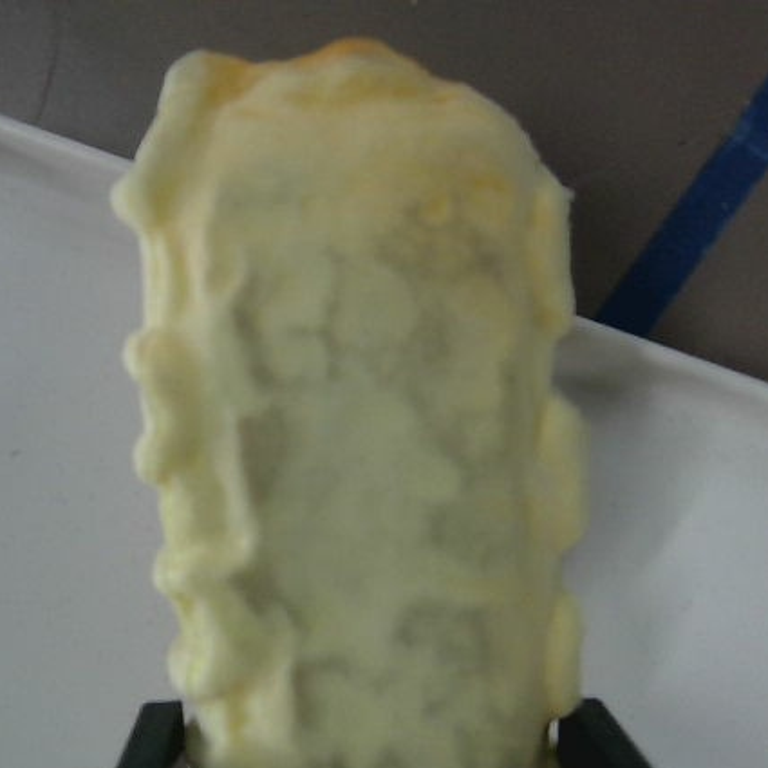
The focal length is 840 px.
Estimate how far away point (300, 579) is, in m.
0.122
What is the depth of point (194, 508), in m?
0.124
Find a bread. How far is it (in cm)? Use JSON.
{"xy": [358, 452], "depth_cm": 11.8}
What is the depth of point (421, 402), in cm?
11.8
